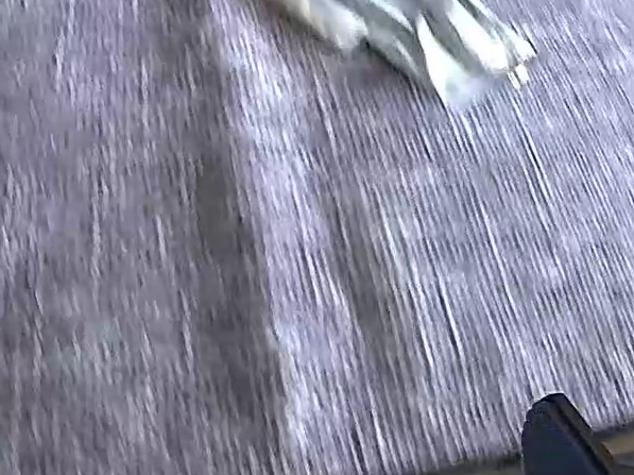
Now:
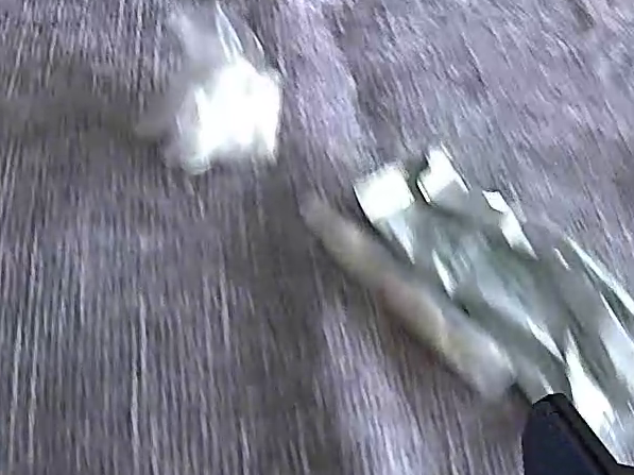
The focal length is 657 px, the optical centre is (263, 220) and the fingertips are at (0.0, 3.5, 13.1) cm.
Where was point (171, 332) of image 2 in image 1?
[92, 9]
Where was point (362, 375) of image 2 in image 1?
[240, 29]
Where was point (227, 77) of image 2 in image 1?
out of view
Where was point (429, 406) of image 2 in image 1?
[298, 57]
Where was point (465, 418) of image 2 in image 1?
[330, 68]
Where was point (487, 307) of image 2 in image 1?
out of view
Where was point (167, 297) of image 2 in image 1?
out of view
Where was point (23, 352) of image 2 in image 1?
out of view
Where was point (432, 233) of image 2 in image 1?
out of view
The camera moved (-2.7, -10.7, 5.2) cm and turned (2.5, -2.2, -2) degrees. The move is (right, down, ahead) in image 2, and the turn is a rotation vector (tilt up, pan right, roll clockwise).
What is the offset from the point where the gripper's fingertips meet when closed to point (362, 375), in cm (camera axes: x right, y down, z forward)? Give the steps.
Match in image 1: (240, 29)
Lens distortion: small
With the camera's turn undone = (240, 29) rotated by (-2.5, 2.2, 2) degrees = (271, 60)
Parallax in y = 60 - 375 = -315 px
Pixels from centre = 60 - 220 = -160 px
Depth = (focal length · move down - pixels from centre · move ahead) / parallax = (657 · (-10.7) - (-160) · 5.2) / (-315) = (-7029.9 - (-832)) / (-315) = -6197.9 / (-315) = 19.7 cm
Right of the camera ≈ 3.1 cm
Down from the camera ≈ 4.8 cm
From the fingertips = (right, down, depth) - fingertips = (3.1, 4.8, 19.7) - (0.0, 3.5, 13.1) = (3.1, 1.3, 6.6) cm
Would the fingertips close on that exact spot? no
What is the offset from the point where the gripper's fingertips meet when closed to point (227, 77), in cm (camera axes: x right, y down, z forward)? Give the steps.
Match in image 1: out of view, so can't triangulate
Depth ≈ 21.1 cm
Right of the camera = (x - centre x) · depth / focal length = (227 - 263) · 21.1 / 657 = -1.2 cm
Down from the camera = (y - centre y) · depth / focal length = (77 - 220) · 21.1 / 657 = -4.6 cm
From the fingertips = (right, down, depth) - fingertips = (-1.2, -4.6, 21.1) - (0.0, 3.5, 13.1) = (-1.2, -8.1, 8.0) cm
Would the fingertips close on that exact spot? no
